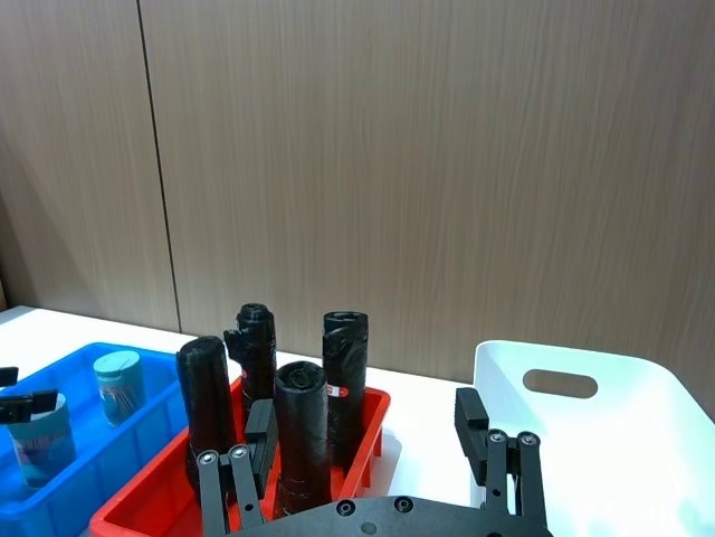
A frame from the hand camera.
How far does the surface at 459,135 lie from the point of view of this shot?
21.1 in
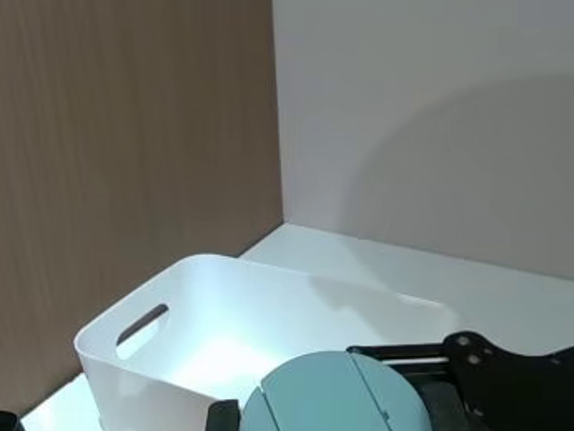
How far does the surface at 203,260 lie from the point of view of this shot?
27.5 in
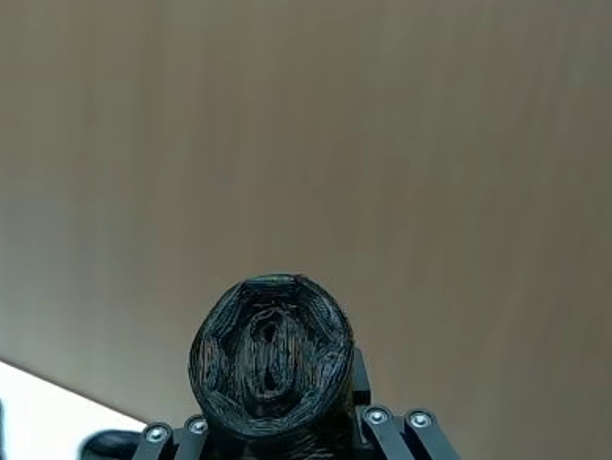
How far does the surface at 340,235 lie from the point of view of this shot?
18.2 in
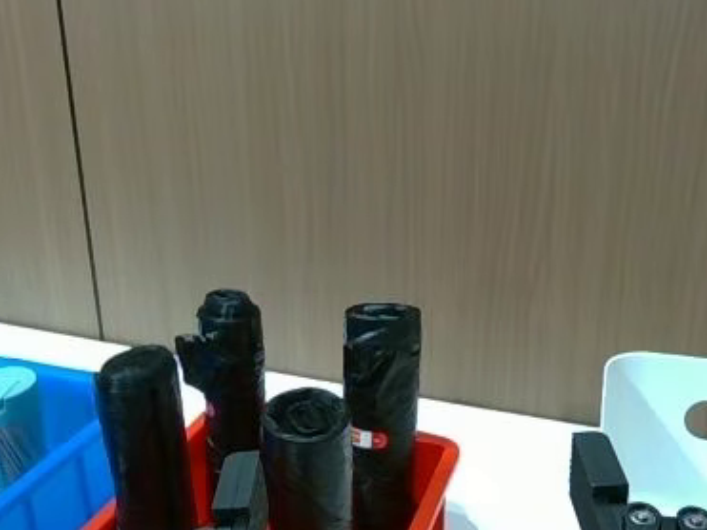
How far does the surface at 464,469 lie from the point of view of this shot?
22.9 in
